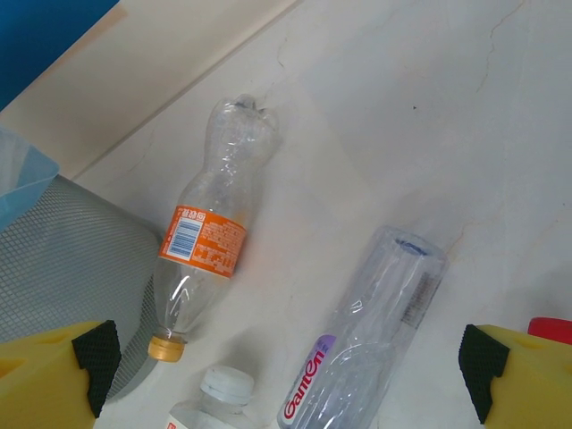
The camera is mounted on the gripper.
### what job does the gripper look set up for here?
Picking up plastic bottles, probably to bin them.

### In this picture, how far from the camera is the surface at (317, 229)? Round it. Spell it out.
thirty-two centimetres

### Pick the farther one: the surface at (304, 88) or the surface at (406, 244).
the surface at (304, 88)

### Which one's nearer, the Ganten bottle at (357, 349) or the surface at (154, 152)?
the Ganten bottle at (357, 349)

### Looking at this photo, would you say the surface at (262, 46) is nearer to the camera than the surface at (467, 97)?
no

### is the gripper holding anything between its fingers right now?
No, the fingers are apart with nothing gripped between them.

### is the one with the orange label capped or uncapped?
It's capped, with an orange cap on.

